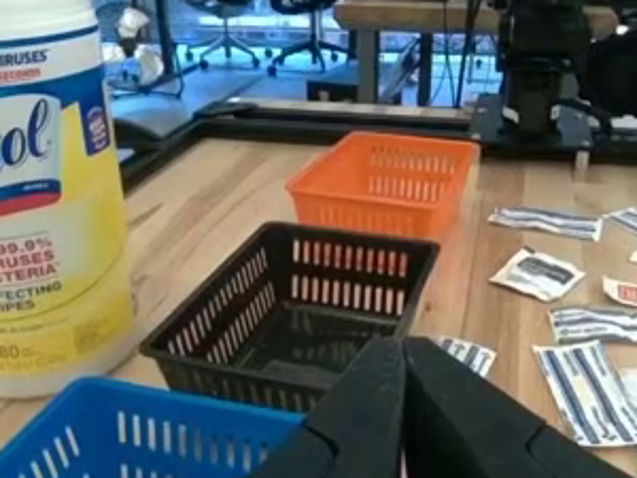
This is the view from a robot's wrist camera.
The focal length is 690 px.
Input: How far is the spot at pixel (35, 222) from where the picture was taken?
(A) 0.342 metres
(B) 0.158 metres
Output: A
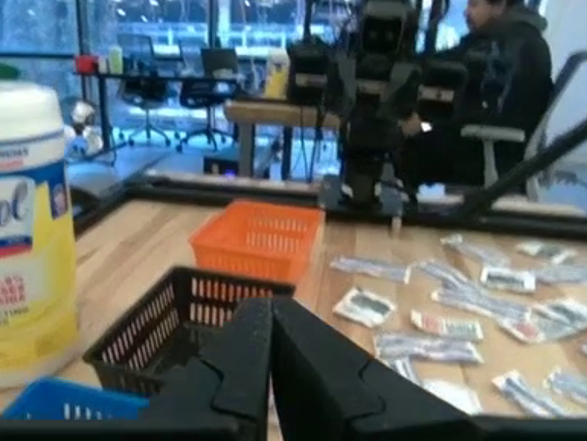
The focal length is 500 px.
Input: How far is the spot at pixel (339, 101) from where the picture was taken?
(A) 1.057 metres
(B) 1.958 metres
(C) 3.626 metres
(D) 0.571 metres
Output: D
